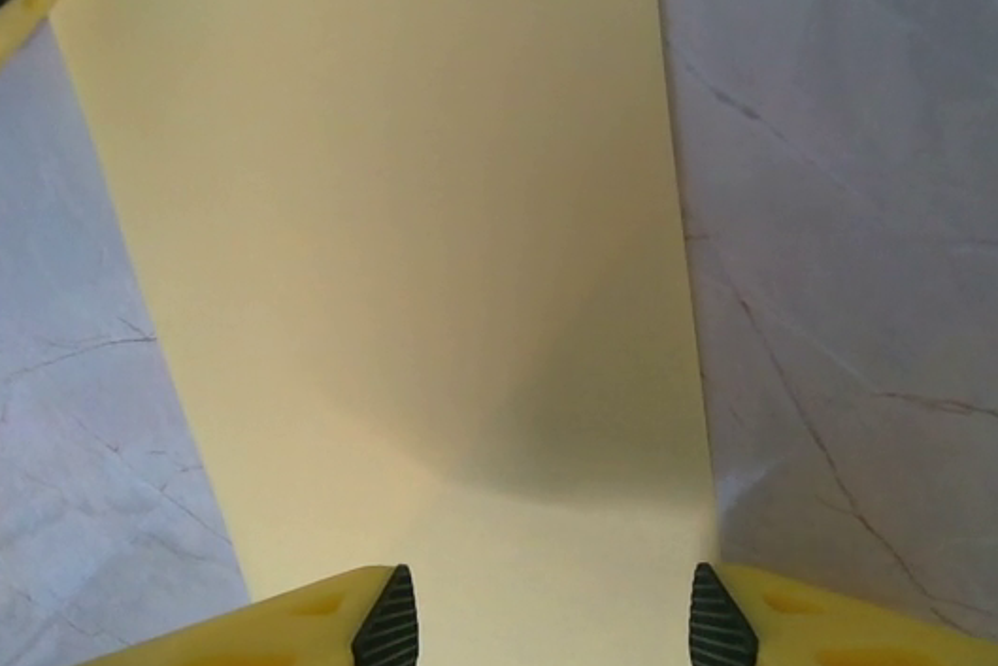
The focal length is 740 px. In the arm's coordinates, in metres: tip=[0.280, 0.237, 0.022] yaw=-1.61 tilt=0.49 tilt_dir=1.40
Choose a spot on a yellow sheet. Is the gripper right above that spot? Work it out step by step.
Yellow sheet: at (370, 85)
Going straight down, the gripper lands at: (593, 544)
Offset right in the picture ≈ -0.030 m
Offset up in the picture ≈ 0.060 m
Picture right, in the arm's axes = (cos(yaw), sin(yaw)) = (cos(-1.61), sin(-1.61)) = (-0.039, -0.999)
Picture up, in the arm's axes = (-sin(yaw), cos(yaw)) = (0.999, -0.039)
Move = offset right * picture right + offset up * picture up = -0.030 * (-0.039, -0.999) + 0.060 * (0.999, -0.039) = (0.061, 0.028) m
New position = tip + move = (0.280, 0.237) + (0.061, 0.028) = (0.341, 0.265) m
Distance to move = sqrt(0.061^2 + 0.028^2) = 0.067 m
Lined up (within 0.02 m)? 0.067 >= 0.02, so no
